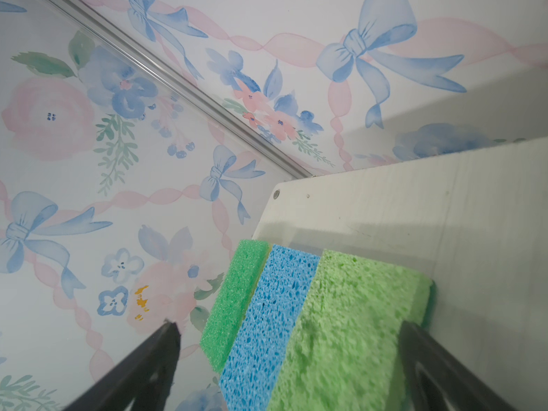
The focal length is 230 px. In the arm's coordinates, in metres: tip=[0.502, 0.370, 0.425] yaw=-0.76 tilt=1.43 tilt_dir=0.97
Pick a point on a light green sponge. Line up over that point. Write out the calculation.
Light green sponge: at (342, 366)
Going straight down, the gripper lands at: (349, 361)
Offset right in the picture ≈ -0.005 m
Offset up in the picture ≈ -0.001 m
Picture right, in the arm's axes = (cos(yaw), sin(yaw)) = (cos(-0.76), sin(-0.76)) = (0.725, -0.689)
Picture up, in the arm's axes = (-sin(yaw), cos(yaw)) = (0.689, 0.725)
Move = offset right × picture right + offset up × picture up = -0.005 × (0.725, -0.689) + (-0.001) × (0.689, 0.725) = (-0.004, 0.003) m
Target = tip + move = (0.502, 0.370) + (-0.004, 0.003) = (0.498, 0.373) m
Length of the move = √((-0.004)² + 0.003²) = 0.005 m
Lined up already (within 0.02 m)? 0.005 < 0.02, so yes
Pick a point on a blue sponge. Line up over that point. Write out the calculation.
Blue sponge: at (256, 356)
Going straight down, the gripper lands at: (349, 361)
Offset right in the picture ≈ -0.086 m
Offset up in the picture ≈ 0.026 m
Picture right, in the arm's axes = (cos(yaw), sin(yaw)) = (cos(-0.76), sin(-0.76)) = (0.725, -0.689)
Picture up, in the arm's axes = (-sin(yaw), cos(yaw)) = (0.689, 0.725)
Move = offset right × picture right + offset up × picture up = -0.086 × (0.725, -0.689) + 0.026 × (0.689, 0.725) = (-0.044, 0.078) m
Target = tip + move = (0.502, 0.370) + (-0.044, 0.078) = (0.458, 0.448) m
Length of the move = √((-0.044)² + 0.078²) = 0.090 m
Lined up already (within 0.02 m)? 0.090 ≥ 0.02, so no
